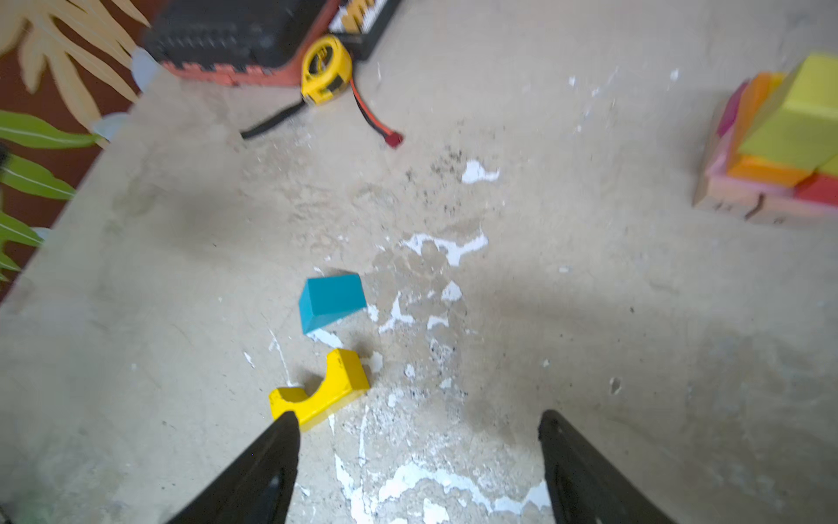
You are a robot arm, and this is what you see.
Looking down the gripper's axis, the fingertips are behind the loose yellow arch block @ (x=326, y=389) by 7.3 centimeters.
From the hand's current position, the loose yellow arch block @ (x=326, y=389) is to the left.
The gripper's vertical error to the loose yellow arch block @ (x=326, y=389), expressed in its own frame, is 6.7 centimeters down.
